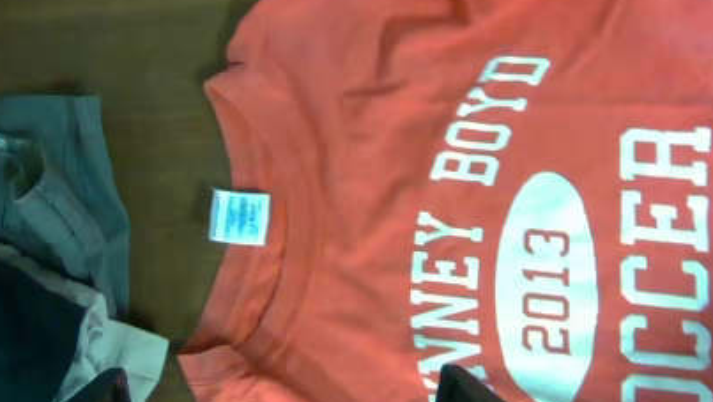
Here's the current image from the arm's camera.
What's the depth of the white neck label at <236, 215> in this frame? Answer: Approximately 37.4 centimetres.
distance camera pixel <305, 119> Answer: Approximately 38.6 centimetres.
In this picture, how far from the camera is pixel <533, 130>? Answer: Approximately 38.8 centimetres.
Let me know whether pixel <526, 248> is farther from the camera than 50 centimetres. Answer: No.
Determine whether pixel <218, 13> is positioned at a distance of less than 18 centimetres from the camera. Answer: No.
